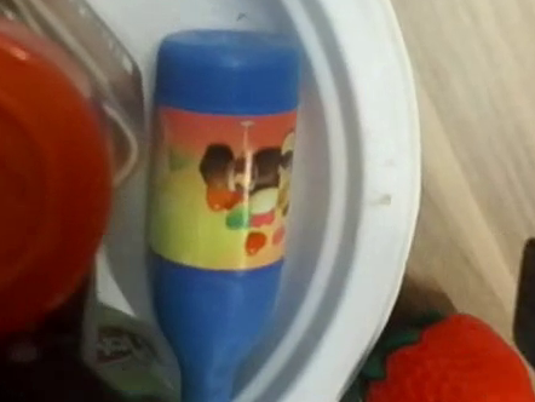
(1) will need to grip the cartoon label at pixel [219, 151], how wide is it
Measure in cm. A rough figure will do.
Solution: About 3 cm across.
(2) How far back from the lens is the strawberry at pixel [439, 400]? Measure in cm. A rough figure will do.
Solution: Looks like 22 cm.
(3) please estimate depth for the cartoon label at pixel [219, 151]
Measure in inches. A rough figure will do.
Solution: The cartoon label at pixel [219, 151] sits about 8 in away.
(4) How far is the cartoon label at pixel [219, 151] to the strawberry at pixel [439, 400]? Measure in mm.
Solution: Roughly 85 mm.
